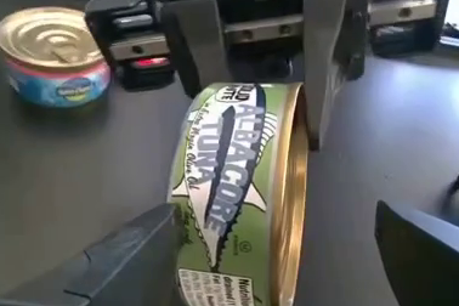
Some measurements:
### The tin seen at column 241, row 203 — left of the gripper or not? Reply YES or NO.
YES

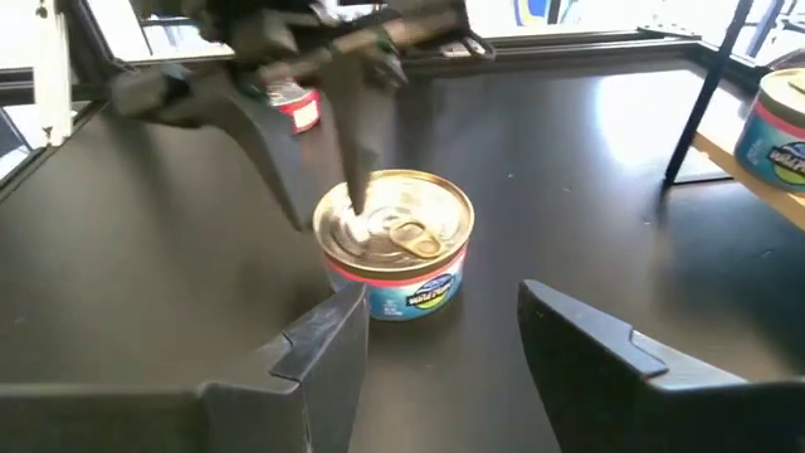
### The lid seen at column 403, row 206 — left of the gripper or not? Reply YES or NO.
YES

